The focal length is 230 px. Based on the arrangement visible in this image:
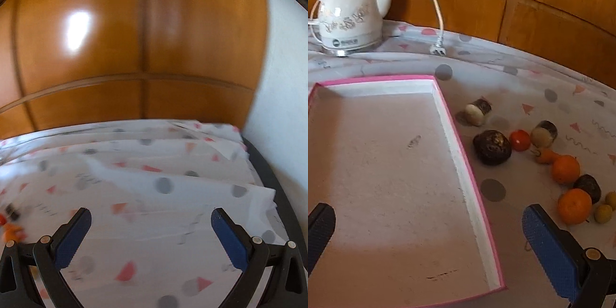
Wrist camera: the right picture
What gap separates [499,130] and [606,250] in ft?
0.742

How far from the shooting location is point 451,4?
45.0 cm

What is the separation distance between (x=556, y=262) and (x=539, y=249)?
1.7 centimetres

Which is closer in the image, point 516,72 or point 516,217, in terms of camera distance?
point 516,217

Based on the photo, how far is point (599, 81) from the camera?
1.709 feet

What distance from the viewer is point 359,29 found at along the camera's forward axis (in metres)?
0.373

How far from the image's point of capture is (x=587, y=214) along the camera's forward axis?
223 millimetres

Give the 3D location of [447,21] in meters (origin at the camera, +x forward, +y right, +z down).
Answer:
(0.483, -0.027, -0.323)

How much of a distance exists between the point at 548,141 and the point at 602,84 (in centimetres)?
38.7

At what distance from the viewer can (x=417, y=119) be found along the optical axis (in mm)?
294

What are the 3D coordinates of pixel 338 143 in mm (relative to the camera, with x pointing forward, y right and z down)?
(240, -147, -12)

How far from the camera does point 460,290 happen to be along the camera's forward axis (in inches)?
6.50

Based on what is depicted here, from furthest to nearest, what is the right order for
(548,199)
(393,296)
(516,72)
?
1. (516,72)
2. (548,199)
3. (393,296)

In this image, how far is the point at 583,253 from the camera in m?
0.072

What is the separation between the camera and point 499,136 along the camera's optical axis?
269 mm

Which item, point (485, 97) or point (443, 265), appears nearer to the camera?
point (443, 265)

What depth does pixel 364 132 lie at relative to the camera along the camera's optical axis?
26.0 cm

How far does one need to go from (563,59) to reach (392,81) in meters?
0.440

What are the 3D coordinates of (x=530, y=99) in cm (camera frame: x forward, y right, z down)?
(40.6, 13.2, -10.1)

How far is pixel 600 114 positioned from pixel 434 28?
44.2 cm

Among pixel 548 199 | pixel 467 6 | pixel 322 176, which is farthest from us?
pixel 467 6

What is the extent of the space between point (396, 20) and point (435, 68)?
0.255 meters
